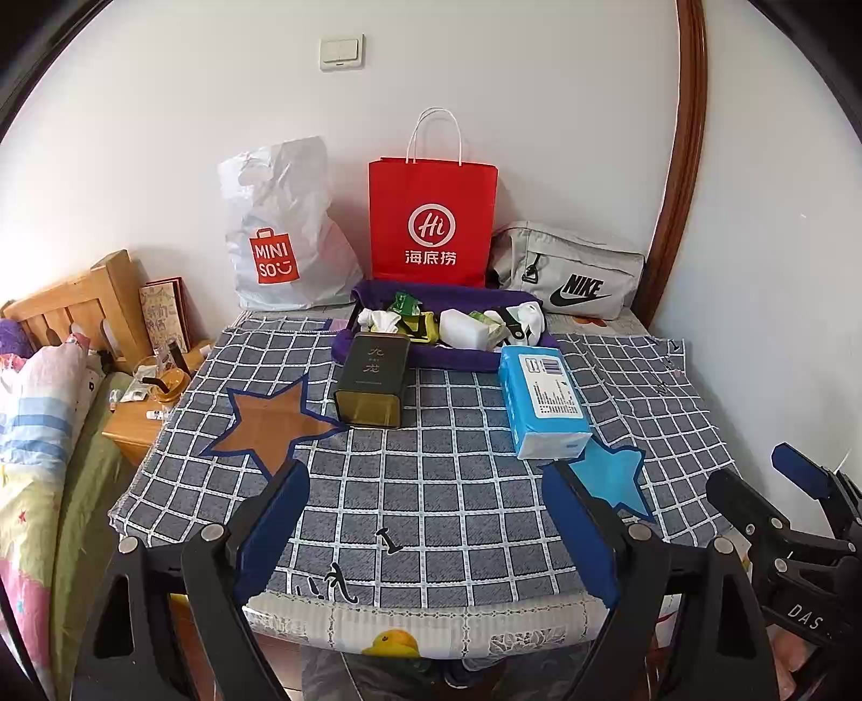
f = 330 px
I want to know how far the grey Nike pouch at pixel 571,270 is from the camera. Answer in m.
0.599 metres
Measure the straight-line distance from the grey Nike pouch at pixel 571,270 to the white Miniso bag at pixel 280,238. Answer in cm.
54.6 centimetres
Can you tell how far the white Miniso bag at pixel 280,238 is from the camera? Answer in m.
0.473 metres
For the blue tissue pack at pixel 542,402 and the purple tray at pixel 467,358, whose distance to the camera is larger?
the purple tray
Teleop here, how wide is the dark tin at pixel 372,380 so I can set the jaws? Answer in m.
0.078 metres
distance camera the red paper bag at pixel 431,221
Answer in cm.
55.6 centimetres
